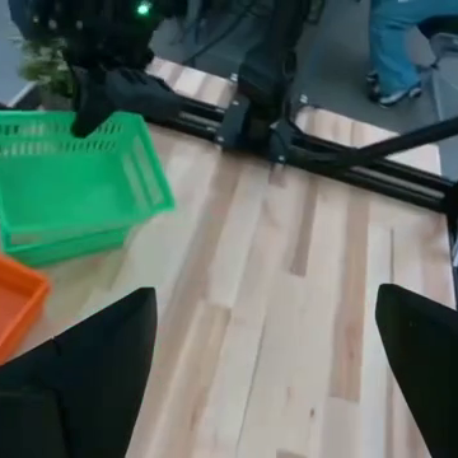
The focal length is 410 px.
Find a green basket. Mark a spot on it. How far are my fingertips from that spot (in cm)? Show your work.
Where the fingertips would meet: pixel (267, 305), depth ≈ 11.0 cm
Green basket: pixel (79, 188), depth ≈ 56.4 cm
Ahead = object depth - fingertip depth = 56.4 - 11.0 = 45.4 cm
Right of the fingertips ≈ -21.5 cm
Down from the fingertips ≈ -7.9 cm
Distance = √(ahead² + right² + down²) = √(45.4² + (-21.5)² + (-7.9)²) = 50.9 cm
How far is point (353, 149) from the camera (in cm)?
71.0
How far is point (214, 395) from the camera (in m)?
0.475
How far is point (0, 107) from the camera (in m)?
0.628
